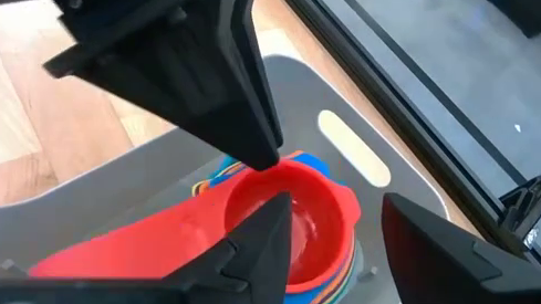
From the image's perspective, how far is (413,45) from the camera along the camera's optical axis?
1.920 metres

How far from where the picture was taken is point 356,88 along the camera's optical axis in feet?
1.086

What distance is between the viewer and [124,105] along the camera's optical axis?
26.3 cm

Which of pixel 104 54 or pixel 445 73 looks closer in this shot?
pixel 104 54

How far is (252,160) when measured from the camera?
14.6 centimetres

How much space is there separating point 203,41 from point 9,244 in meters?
0.136

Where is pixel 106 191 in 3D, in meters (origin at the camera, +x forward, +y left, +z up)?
(0.194, 0.084, -0.021)

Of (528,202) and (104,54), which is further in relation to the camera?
(528,202)

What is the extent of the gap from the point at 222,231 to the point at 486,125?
1.907 meters

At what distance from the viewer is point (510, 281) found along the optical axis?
0.058 meters

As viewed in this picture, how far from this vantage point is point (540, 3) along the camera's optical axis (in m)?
2.261

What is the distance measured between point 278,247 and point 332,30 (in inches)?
11.43

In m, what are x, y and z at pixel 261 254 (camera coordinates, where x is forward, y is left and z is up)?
(0.073, 0.002, -0.021)

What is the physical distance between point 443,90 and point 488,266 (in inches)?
76.43

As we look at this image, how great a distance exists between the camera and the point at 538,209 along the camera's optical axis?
254 mm

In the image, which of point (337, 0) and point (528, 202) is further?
point (337, 0)

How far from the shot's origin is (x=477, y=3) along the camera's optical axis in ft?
7.845

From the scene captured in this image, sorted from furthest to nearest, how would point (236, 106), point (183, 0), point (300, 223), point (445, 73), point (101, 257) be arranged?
point (445, 73)
point (300, 223)
point (101, 257)
point (236, 106)
point (183, 0)

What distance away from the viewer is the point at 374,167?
219 mm

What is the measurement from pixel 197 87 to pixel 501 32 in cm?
275.8

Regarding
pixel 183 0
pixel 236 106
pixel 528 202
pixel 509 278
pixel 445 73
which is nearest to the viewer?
pixel 509 278

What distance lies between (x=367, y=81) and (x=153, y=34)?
0.244m

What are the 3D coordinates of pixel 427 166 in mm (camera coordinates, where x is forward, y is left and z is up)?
(297, -135, -12)
